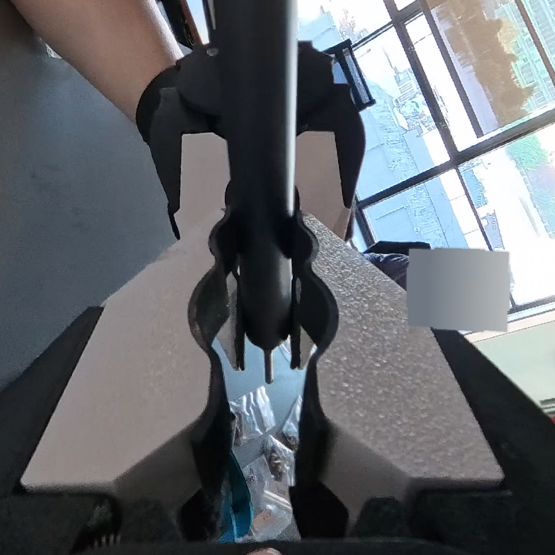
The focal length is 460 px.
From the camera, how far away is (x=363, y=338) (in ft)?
0.289

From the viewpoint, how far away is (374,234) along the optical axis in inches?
152.30

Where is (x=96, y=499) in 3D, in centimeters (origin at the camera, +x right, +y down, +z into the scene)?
(-2.4, 3.0, 6.3)

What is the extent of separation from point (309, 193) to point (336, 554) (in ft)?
0.494

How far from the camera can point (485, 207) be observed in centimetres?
344.9

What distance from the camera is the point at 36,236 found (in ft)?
1.012

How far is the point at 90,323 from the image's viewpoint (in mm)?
92

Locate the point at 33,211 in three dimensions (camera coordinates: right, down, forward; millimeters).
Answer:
(-166, -45, 313)

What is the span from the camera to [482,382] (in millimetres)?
80

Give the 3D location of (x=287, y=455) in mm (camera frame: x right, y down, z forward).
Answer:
(10, 168, 448)

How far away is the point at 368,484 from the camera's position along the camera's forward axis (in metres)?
0.069

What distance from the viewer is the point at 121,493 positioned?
6.4cm

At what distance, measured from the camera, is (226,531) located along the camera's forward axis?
225mm
